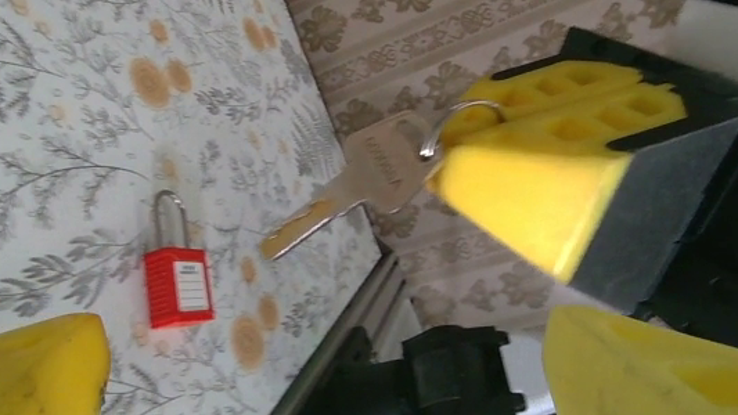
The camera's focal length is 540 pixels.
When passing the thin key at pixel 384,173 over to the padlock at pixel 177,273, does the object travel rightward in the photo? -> no
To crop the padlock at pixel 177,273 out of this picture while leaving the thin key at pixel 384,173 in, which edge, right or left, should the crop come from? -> left
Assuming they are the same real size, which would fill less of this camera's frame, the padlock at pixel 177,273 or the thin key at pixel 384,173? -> the padlock
